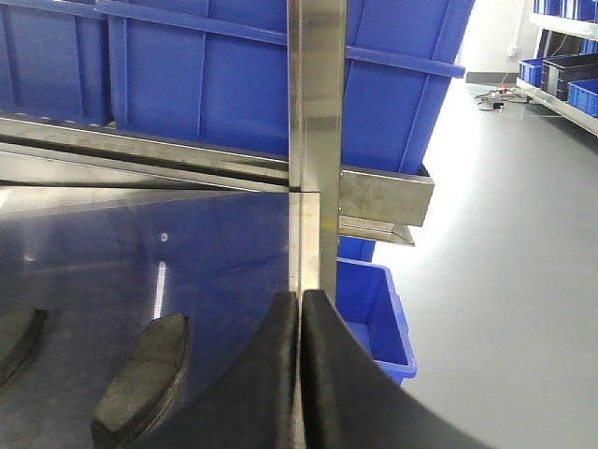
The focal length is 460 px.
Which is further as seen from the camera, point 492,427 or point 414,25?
point 492,427

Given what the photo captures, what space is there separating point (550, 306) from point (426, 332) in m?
0.525

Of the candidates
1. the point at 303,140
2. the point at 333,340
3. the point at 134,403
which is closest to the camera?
the point at 333,340

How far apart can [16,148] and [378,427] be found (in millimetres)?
681

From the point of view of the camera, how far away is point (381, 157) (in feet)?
2.161

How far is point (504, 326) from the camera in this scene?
1.588 meters

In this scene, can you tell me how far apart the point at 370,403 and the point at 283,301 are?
5.0 cm

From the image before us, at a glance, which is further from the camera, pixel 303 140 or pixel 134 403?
pixel 303 140

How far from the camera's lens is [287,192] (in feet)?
2.005

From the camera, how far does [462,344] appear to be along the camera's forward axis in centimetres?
150.3

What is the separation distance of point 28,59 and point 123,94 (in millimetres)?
142

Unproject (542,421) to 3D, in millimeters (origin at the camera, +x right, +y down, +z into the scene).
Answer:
(662, 586, 1277)

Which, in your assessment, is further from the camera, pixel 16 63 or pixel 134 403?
pixel 16 63

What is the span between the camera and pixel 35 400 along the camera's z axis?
29.3 centimetres

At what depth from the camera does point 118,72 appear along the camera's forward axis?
61.0 centimetres

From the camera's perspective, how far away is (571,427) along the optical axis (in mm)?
1260

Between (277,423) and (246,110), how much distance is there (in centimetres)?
58.8

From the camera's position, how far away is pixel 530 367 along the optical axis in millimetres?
1441

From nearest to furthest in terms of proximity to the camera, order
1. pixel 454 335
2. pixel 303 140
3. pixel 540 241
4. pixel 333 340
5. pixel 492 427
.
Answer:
pixel 333 340, pixel 303 140, pixel 492 427, pixel 454 335, pixel 540 241

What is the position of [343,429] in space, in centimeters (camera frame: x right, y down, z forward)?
(0.6, 3.0, 6.2)

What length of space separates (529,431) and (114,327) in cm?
127.0

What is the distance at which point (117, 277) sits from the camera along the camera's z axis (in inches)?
16.63

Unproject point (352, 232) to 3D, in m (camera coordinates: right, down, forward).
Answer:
(0.076, 0.036, 0.677)
